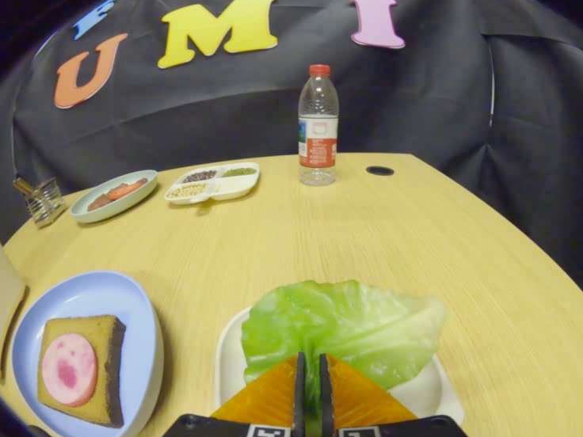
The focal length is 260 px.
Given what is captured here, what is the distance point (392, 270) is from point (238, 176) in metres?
0.32

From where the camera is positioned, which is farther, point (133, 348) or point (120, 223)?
point (120, 223)

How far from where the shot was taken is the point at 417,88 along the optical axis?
0.61m

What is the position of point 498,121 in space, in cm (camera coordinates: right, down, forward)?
(65.5, -40.9, 57.1)

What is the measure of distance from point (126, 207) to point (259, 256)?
1.009 ft

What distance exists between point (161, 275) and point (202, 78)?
0.65 meters

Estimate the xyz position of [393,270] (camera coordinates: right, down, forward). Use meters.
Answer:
(0.095, 0.055, 0.221)

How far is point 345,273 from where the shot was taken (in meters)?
0.23

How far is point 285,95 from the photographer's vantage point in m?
0.64

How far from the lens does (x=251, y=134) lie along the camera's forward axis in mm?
690

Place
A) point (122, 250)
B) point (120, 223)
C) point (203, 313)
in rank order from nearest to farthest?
point (203, 313)
point (122, 250)
point (120, 223)

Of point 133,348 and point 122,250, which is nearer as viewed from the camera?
point 133,348

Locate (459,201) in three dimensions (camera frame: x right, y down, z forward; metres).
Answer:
(0.262, -0.040, 0.340)

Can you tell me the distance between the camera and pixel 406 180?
42.1 cm

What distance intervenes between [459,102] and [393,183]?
557 millimetres

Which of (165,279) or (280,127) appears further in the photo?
(280,127)

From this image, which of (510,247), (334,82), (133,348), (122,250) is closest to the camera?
(133,348)

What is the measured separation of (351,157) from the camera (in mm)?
557

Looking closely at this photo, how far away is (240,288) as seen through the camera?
0.718 ft

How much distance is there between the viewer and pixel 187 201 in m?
0.38

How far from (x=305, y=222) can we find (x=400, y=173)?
10.26 inches

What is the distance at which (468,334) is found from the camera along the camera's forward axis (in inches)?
5.59

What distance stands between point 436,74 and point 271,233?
0.77 m
